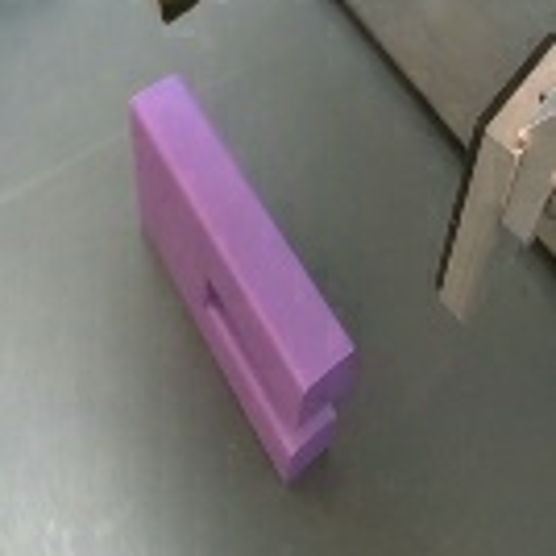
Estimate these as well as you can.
1. Quick one: depth of the surface at (226, 458)?
22.6 centimeters
2. Between the surface at (408, 172) and the surface at (126, 383), which is at greater depth?
The surface at (408, 172)
3. Need depth of the surface at (47, 180) from the camera.
26.9 centimeters
4. As seen in the photo, which lies farther from the camera: the surface at (466, 429) or the surface at (60, 18)?
The surface at (60, 18)
5. Could you work out the distance between the surface at (466, 429) and the surface at (226, 458)?
8.8 centimeters
6. What's the z-distance of the surface at (39, 151) from the camera?
27.5 centimeters
7. The surface at (60, 18) to the surface at (39, 151), how far?
6.6 centimeters
